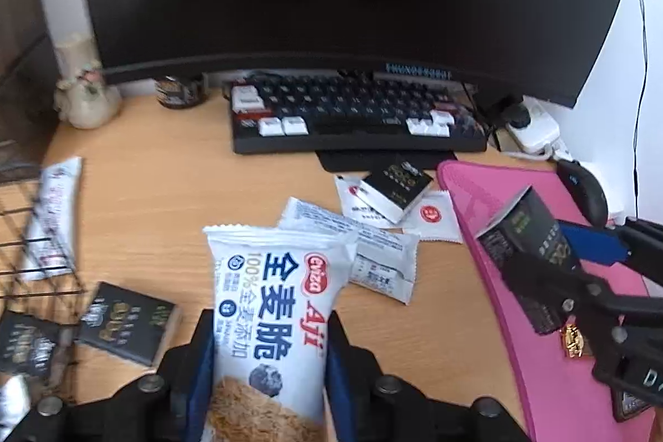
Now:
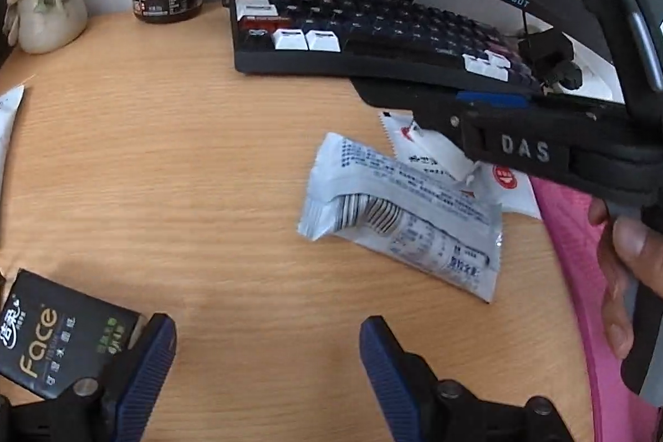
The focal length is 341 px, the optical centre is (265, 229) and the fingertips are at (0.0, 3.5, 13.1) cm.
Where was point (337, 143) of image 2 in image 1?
[294, 204]
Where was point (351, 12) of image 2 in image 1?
[318, 97]
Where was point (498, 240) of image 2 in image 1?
[412, 260]
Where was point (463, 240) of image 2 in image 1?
[378, 261]
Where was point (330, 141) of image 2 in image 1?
[290, 202]
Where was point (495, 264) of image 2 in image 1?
[410, 277]
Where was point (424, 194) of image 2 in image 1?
[349, 233]
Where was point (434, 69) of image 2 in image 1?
[381, 137]
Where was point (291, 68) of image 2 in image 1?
[272, 148]
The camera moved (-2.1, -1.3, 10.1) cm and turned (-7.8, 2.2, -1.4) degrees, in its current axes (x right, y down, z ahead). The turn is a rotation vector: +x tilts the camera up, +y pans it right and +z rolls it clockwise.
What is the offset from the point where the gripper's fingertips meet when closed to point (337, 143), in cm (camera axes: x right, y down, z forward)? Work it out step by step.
In image 1: (294, 204)
Lens distortion: small
Without the rotation = (294, 204) rotated by (7.8, -2.2, 1.4) degrees = (282, 157)
Parallax in x = 282 - 337 = -55 px
Pixels from centre = 282 - 265 = 17 px
Depth = (focal length × move right - pixels from centre × move ahead) / parallax = (341 × (-2.1) - 17 × 10.1) / (-55) = (-716.1 - 171.7) / (-55) = -887.8 / (-55) = 16.1 cm
Right of the camera ≈ 3.5 cm
Down from the camera ≈ -4.2 cm
From the fingertips = (right, down, depth) - fingertips = (3.5, -4.2, 16.1) - (0.0, 3.5, 13.1) = (3.5, -7.7, 3.0) cm
Would closing now pinch that exact spot? no
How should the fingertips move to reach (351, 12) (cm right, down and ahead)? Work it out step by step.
In image 1: (318, 97)
Lens distortion: too large to triangulate
Depth ≈ 23.3 cm
Right of the camera ≈ 7.1 cm
Down from the camera ≈ -17.9 cm
From the fingertips = (right, down, depth) - fingertips = (7.1, -17.9, 23.3) - (0.0, 3.5, 13.1) = (7.1, -21.4, 10.2) cm
Would closing now pinch that exact spot? no
